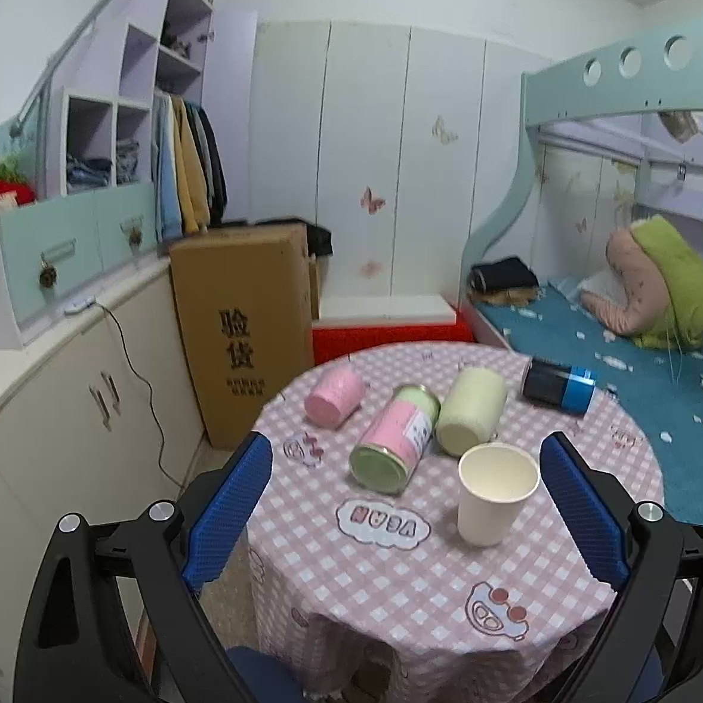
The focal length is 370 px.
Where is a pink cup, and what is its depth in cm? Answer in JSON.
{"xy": [335, 394], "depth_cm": 47.3}
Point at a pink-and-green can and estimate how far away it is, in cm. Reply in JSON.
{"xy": [395, 437], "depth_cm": 37.9}
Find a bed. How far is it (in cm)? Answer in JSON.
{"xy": [674, 392], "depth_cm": 107.2}
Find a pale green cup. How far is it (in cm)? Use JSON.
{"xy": [470, 410], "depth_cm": 42.7}
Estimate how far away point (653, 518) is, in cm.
6.5
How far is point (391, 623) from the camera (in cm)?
23.9
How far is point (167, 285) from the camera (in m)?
1.048
